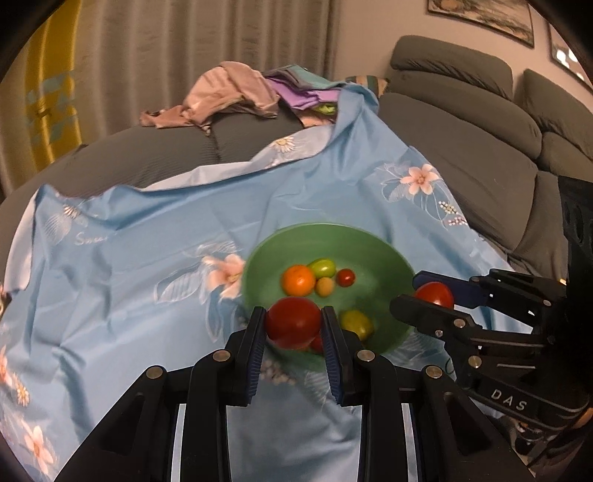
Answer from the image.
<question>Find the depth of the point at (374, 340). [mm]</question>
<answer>259</answer>
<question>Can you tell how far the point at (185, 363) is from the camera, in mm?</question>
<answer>233</answer>
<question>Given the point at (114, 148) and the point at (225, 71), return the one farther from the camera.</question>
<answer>point at (225, 71)</answer>
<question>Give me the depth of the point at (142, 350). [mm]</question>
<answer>233</answer>
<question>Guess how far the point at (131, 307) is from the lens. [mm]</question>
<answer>248</answer>
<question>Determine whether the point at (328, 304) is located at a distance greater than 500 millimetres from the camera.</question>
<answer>Nope</answer>
